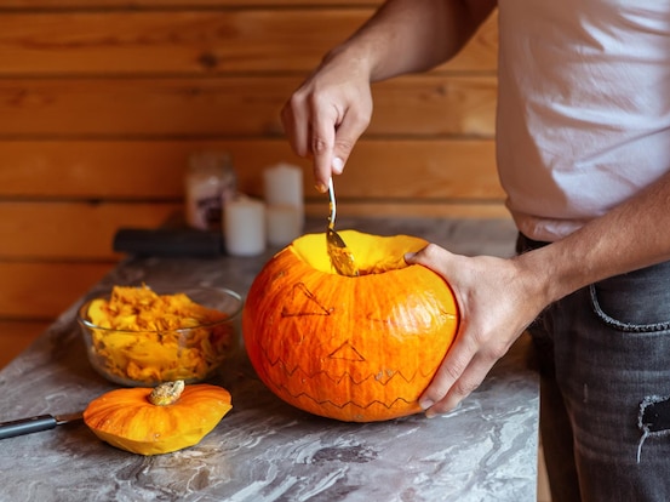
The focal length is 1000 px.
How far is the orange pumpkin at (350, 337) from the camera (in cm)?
103.9
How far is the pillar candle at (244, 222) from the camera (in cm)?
182.4
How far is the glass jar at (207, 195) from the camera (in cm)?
190.2
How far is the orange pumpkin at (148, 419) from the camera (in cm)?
104.3
